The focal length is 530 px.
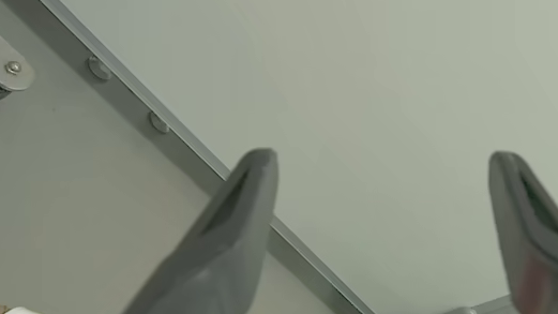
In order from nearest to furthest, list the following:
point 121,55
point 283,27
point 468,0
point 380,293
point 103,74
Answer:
point 468,0, point 283,27, point 121,55, point 103,74, point 380,293

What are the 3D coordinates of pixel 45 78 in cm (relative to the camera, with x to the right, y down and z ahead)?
(-29.4, -10.2, 71.4)

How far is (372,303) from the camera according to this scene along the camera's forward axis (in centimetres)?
92.6

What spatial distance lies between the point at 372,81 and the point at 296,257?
411 mm

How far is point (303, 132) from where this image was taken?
2.362 feet

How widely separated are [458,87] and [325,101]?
17.4 cm

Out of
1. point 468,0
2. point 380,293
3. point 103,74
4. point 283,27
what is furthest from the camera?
point 380,293

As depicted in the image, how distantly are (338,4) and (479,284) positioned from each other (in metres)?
0.54

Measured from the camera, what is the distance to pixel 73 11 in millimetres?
673

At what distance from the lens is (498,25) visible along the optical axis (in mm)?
568

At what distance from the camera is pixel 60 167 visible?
676 mm

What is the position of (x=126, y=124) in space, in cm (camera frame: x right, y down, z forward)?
(-21.3, -4.8, 78.8)

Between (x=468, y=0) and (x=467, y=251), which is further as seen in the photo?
(x=467, y=251)

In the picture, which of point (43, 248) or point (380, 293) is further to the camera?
point (380, 293)

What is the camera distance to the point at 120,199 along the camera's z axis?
0.72 meters

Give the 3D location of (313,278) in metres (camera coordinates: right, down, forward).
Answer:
(0.067, 0.222, 0.971)

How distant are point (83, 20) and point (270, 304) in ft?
1.65

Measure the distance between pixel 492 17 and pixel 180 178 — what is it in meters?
0.51

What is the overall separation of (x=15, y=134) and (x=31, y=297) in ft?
0.62

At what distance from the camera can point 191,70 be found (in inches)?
27.21

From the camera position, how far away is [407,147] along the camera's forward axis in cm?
70.1

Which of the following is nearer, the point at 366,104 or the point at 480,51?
the point at 480,51

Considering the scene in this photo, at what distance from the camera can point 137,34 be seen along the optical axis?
0.68m
